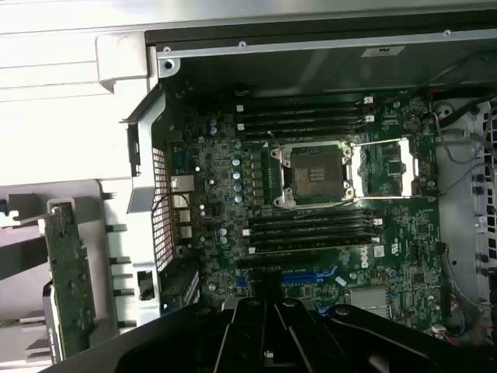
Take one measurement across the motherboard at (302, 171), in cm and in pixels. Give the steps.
Actual size ~ 23.6 cm
Edges: (301, 97), (305, 301)
Apparent size = sqrt((305 - 301)**2 + (301 - 97)**2) = 204 px
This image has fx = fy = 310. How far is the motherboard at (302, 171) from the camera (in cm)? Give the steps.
Distance = focal length * actual size / apparent size = 310 * 23.6 / 204 = 35.9 cm
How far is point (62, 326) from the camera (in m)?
0.29
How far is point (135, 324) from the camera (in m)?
0.37
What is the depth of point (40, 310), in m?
0.36
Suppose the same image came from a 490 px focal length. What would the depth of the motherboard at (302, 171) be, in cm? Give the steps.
Distance = focal length * actual size / apparent size = 490 * 23.6 / 204 = 56.7 cm
